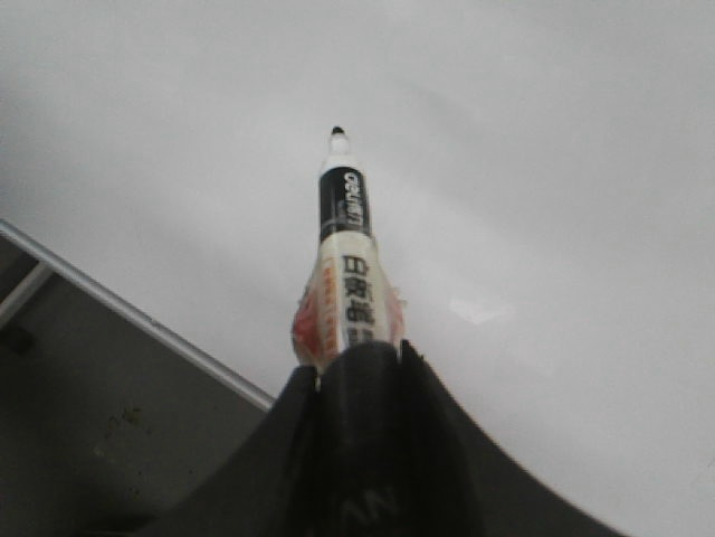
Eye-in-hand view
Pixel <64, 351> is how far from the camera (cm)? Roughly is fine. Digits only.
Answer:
119
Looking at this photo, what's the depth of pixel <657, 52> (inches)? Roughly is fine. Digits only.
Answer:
8
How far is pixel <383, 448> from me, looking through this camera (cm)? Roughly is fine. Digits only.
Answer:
8
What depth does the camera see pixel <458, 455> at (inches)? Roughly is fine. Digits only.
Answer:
3
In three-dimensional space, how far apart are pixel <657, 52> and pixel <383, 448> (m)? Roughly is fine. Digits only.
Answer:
0.20
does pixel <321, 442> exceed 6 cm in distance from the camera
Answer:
yes
